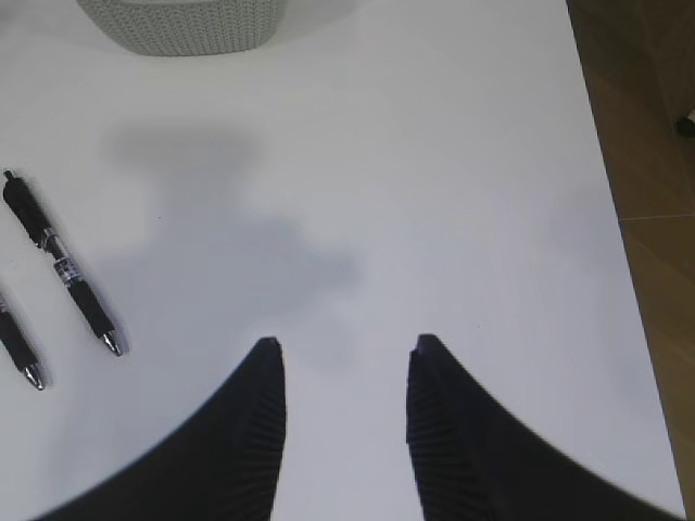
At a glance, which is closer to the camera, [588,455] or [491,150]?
[588,455]

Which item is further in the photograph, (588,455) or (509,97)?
(509,97)

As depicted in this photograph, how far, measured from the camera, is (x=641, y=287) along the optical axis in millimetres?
1141

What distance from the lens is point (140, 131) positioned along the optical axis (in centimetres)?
38.2

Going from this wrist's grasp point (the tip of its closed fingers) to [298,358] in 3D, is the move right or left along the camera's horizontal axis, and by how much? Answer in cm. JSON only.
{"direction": "left", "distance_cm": 3.3}

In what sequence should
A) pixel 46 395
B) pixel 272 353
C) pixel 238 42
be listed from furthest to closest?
pixel 238 42, pixel 46 395, pixel 272 353

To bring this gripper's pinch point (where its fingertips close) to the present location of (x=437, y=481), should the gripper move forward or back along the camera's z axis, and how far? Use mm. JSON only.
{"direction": "back", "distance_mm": 28}

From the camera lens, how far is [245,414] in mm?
84

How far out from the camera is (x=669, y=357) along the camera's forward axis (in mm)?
1108

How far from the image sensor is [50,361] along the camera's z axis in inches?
13.26

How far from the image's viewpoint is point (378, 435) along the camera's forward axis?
34.4 cm

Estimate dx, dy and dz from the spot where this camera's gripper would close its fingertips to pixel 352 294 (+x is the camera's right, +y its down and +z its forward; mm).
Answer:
(3, 12, 244)

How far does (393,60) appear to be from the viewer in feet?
1.365

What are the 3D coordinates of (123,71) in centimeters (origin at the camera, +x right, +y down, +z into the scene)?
(-16.6, -12.4, 39.3)

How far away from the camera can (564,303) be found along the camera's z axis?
0.378m

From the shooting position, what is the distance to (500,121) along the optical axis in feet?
1.347

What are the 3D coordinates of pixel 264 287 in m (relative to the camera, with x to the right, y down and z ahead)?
(-0.058, 0.032, 0.361)

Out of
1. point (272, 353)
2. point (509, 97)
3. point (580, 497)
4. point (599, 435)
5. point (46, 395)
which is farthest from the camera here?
point (509, 97)

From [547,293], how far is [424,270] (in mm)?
89

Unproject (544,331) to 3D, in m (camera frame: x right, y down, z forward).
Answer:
(0.135, 0.064, 0.371)

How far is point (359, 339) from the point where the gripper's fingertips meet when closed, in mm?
241

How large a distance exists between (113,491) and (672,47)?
1563mm

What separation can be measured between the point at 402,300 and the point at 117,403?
19.3 cm

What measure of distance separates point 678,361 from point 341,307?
40.60 inches

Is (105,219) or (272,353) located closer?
(272,353)

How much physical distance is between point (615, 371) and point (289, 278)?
233mm

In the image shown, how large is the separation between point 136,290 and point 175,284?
0.025 meters
